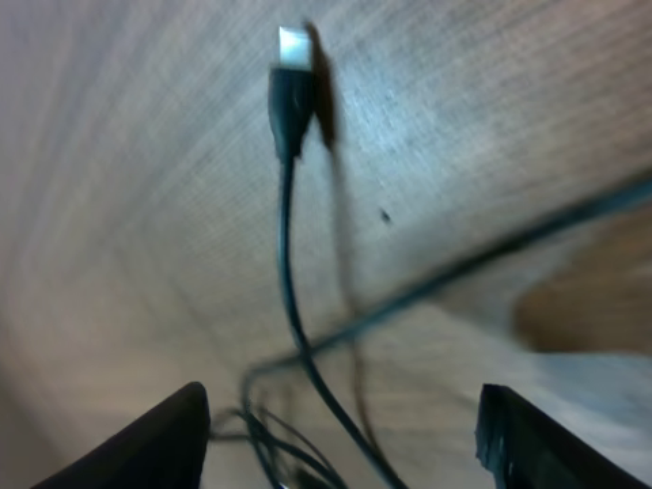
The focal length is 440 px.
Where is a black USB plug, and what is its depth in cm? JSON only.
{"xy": [292, 76], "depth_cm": 10.1}
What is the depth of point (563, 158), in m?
0.082
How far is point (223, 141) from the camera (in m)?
0.134
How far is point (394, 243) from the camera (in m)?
0.113
